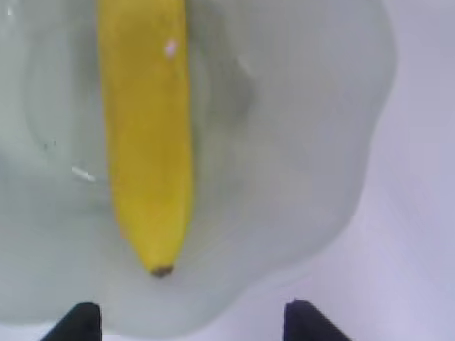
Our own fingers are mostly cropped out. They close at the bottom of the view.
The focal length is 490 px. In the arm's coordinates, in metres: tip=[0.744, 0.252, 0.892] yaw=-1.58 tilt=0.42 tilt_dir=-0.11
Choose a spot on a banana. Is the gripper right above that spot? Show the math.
Banana: pixel (145, 133)
Where the gripper would land: (178, 283)
Error right in the picture ≈ -0.017 m
Error up in the picture ≈ 0.066 m
Picture right, in the arm's axes = (cos(yaw), sin(yaw)) = (cos(-1.58), sin(-1.58)) = (-0.009, -1.000)
Picture up, in the arm's axes = (-sin(yaw), cos(yaw)) = (1.000, -0.009)
Move = error right · picture right + error up · picture up = -0.017 · (-0.009, -1.000) + 0.066 · (1.000, -0.009) = (0.066, 0.016) m
Goal = tip + move = (0.744, 0.252) + (0.066, 0.016) = (0.810, 0.268) m
Distance to move = √(0.066² + 0.016²) = 0.068 m
Lined up (within 0.02 m)? 0.068 ≥ 0.02, so no
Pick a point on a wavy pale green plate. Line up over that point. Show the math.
Wavy pale green plate: pixel (294, 133)
Where the gripper would land: (178, 283)
Error right in the picture ≈ 0.055 m
Error up in the picture ≈ 0.075 m
Picture right, in the arm's axes = (cos(yaw), sin(yaw)) = (cos(-1.58), sin(-1.58)) = (-0.009, -1.000)
Picture up, in the arm's axes = (-sin(yaw), cos(yaw)) = (1.000, -0.009)
Move = error right · picture right + error up · picture up = 0.055 · (-0.009, -1.000) + 0.075 · (1.000, -0.009) = (0.075, -0.056) m
Goal = tip + move = (0.744, 0.252) + (0.075, -0.056) = (0.819, 0.196) m
Distance to move = √(0.075² + (-0.056)²) = 0.094 m
Lined up before the move (within 0.02 m)? 0.094 ≥ 0.02, so no
